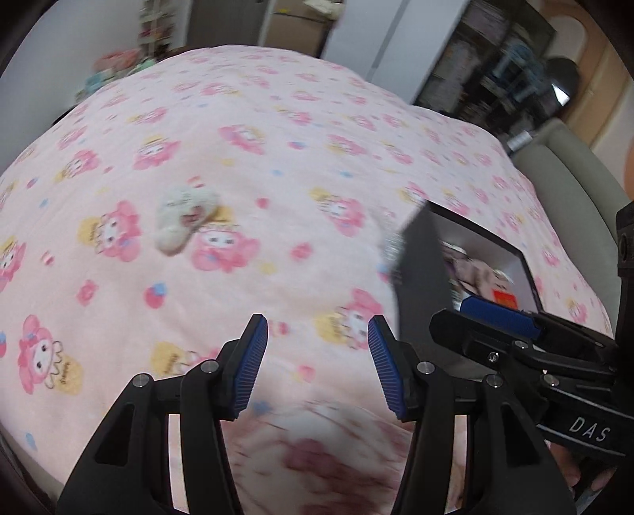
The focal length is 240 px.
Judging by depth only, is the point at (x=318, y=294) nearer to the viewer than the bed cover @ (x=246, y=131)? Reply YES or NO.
YES.
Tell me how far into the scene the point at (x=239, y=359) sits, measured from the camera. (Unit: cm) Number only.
8.1
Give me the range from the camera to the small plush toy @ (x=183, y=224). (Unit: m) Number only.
0.267
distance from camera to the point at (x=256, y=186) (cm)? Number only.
35.3
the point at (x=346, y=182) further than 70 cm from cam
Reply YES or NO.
NO.
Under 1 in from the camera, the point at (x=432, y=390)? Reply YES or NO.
NO.
